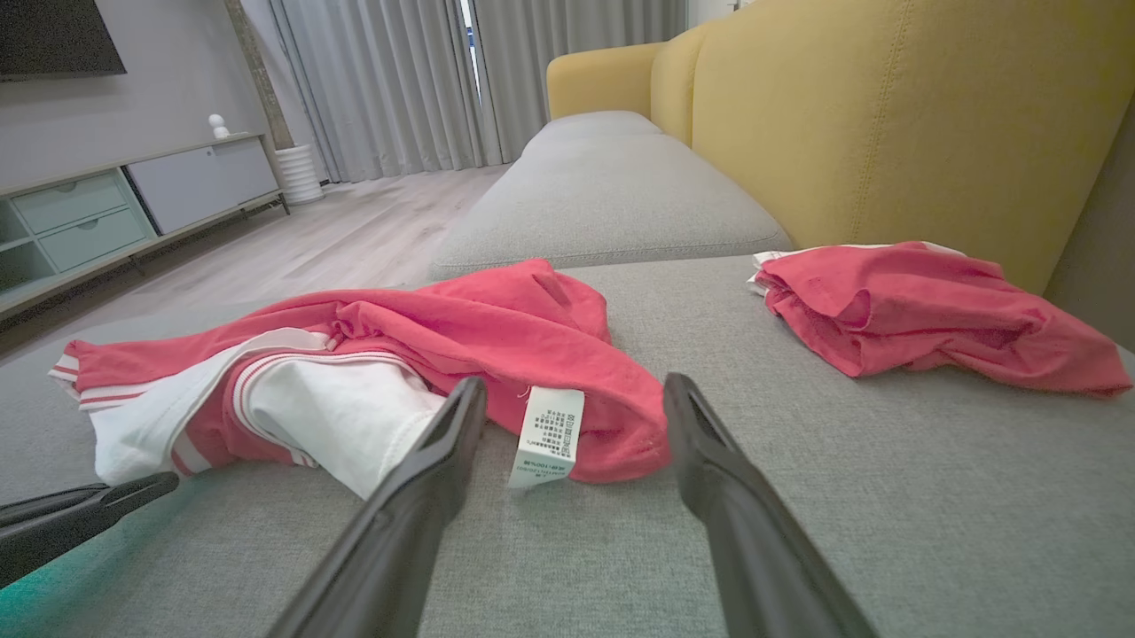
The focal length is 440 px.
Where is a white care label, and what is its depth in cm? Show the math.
Pixel: (553, 415)
Edge pixels: (539, 483), (561, 389)
Apparent size = √((561 - 539)² + (483 - 389)²) = 97 px
Physical size ≈ 4.4 cm
Depth = focal length · physical size / apparent size = 440 · 4.4 / 97 = 20.0 cm
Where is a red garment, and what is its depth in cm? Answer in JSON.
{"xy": [892, 307], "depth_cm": 22.9}
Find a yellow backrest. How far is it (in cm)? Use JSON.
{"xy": [908, 118], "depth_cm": 45.8}
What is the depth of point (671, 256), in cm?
59.9
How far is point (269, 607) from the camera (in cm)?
17.5
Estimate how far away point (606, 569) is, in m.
0.17
